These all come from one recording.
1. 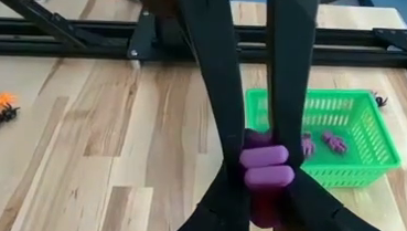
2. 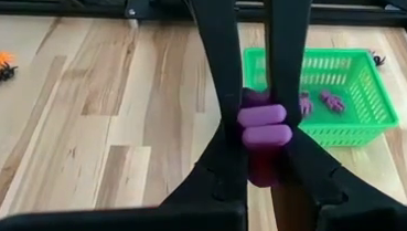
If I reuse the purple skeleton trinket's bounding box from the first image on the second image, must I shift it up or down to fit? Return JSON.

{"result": "up"}

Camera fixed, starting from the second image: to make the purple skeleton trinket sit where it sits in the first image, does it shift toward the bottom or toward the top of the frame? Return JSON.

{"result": "toward the bottom"}

